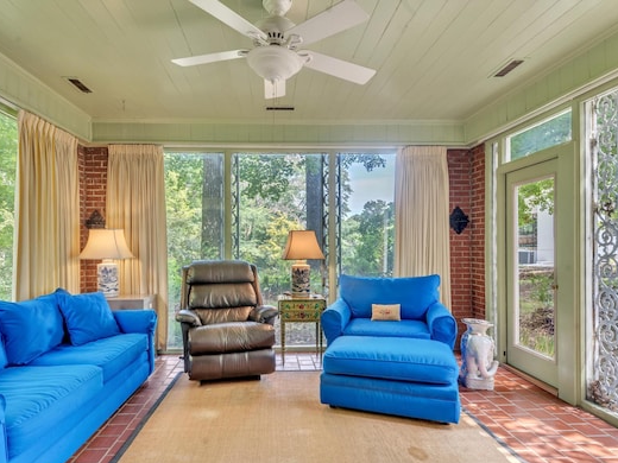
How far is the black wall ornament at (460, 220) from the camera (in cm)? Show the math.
Edges: (450, 212), (467, 227)
Actual size ≈ 26.0 cm
Size in the image = sqrt((467 - 450)^2 + (227 - 212)^2) = 23 px
Focal length ≈ 370 px
Depth = focal length * actual size / size in the image = 370 * 26.0 / 23 = 418.3 cm
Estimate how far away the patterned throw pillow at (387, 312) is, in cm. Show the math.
Edges: (371, 312), (400, 312)
Actual size ≈ 27.1 cm
Size in the image = 400 - 371 = 29 px
Depth = focal length * actual size / size in the image = 370 * 27.1 / 29 = 345.8 cm
